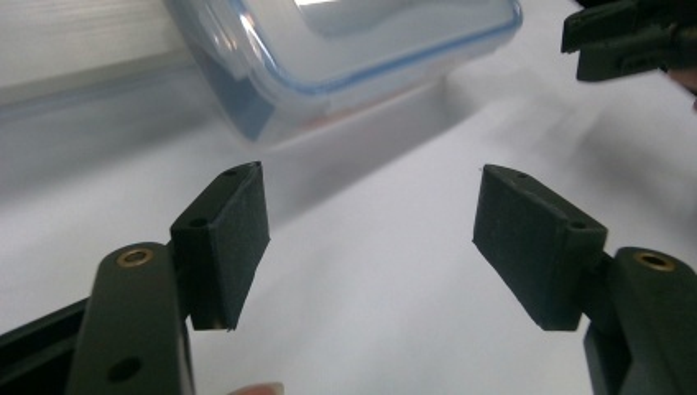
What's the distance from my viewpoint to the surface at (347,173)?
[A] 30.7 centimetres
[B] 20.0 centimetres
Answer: B
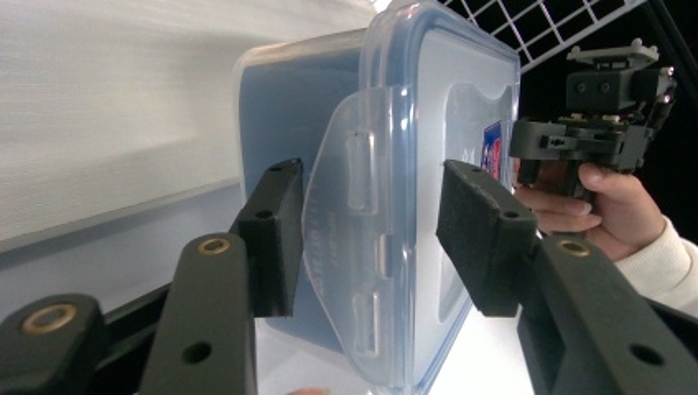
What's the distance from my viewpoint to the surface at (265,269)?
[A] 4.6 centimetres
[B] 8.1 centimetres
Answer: B
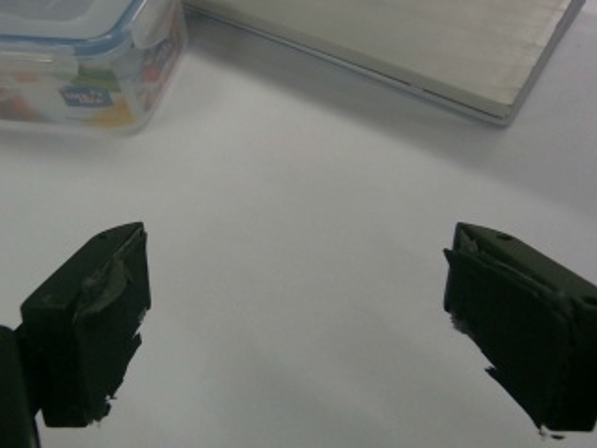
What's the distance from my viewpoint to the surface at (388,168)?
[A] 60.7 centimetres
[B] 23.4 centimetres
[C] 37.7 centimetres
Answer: B
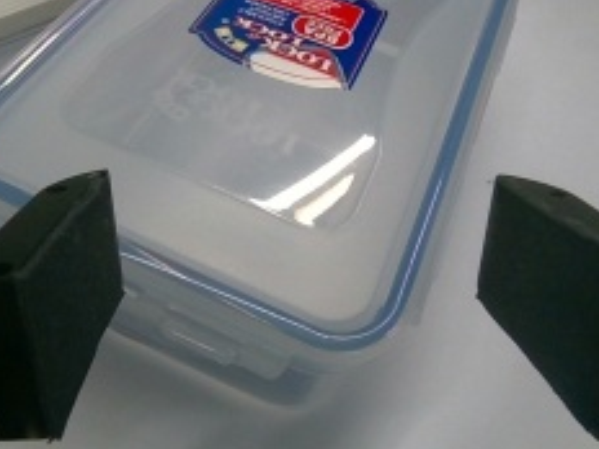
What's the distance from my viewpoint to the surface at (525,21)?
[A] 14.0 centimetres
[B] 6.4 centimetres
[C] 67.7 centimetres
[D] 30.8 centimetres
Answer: D
